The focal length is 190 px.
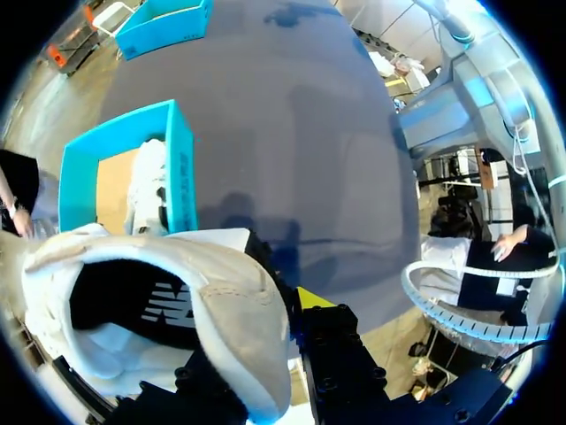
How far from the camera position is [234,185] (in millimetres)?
379

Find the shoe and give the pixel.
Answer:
(234, 309)

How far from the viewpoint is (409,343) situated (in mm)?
1497

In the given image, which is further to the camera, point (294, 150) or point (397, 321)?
point (397, 321)

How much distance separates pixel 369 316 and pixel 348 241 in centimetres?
25.3

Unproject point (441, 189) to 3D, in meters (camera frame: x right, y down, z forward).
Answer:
(1.940, -0.337, 1.628)

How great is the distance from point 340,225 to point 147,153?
1.468 ft

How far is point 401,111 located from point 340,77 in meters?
0.589

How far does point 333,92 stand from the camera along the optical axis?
1.444ft

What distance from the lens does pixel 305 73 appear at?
0.424 m

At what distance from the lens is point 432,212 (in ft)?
5.058

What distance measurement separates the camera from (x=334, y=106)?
1.436 feet

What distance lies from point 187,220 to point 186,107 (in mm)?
289

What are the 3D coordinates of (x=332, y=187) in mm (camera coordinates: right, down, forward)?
(119, -70, 427)

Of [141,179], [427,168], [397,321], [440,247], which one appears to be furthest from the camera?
[427,168]

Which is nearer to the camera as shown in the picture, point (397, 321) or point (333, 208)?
point (333, 208)

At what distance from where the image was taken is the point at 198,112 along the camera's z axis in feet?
1.187

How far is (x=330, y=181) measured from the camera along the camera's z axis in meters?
0.426
